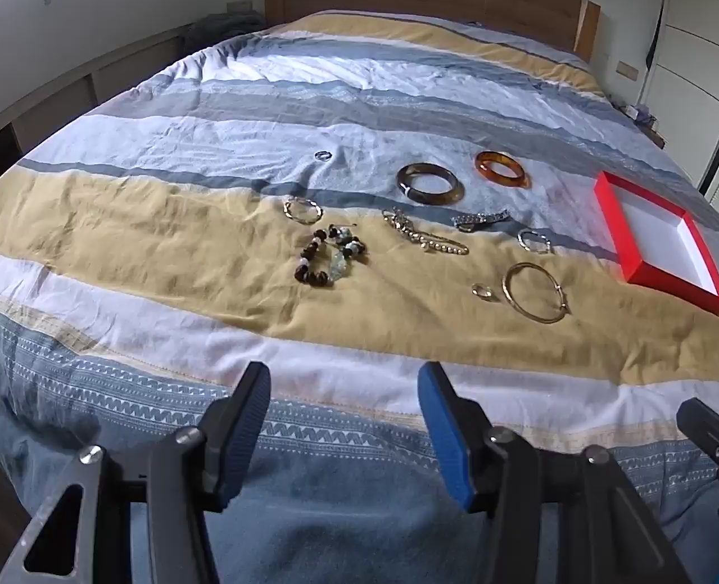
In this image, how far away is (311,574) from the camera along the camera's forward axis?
0.435 ft

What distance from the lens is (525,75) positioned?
1.02 m

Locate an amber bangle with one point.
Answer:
(503, 170)

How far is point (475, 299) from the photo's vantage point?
0.918 ft

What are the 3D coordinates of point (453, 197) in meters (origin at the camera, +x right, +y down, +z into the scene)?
(0.108, -0.108, 0.375)

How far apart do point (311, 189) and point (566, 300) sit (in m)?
0.29

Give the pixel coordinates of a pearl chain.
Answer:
(426, 239)

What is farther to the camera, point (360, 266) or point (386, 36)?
point (386, 36)

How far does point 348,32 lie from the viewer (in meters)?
1.14

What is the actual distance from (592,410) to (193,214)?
415 millimetres

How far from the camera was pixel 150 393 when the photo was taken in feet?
0.61

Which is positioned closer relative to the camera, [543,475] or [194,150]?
[543,475]

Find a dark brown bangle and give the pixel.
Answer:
(430, 184)

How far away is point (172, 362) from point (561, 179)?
548 millimetres

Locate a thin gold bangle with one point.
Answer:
[536, 292]

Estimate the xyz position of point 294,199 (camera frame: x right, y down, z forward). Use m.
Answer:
(-0.070, -0.100, 0.359)

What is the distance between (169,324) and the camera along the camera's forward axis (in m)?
0.24

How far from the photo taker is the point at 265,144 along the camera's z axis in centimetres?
44.1

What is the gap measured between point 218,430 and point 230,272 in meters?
0.23

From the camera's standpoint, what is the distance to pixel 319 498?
0.16m

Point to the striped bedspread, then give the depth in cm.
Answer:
(181, 214), 32.4 cm

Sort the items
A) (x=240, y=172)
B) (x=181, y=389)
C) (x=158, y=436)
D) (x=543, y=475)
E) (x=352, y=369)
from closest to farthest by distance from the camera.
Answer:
(x=543, y=475) → (x=158, y=436) → (x=181, y=389) → (x=352, y=369) → (x=240, y=172)

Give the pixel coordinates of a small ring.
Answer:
(482, 290)
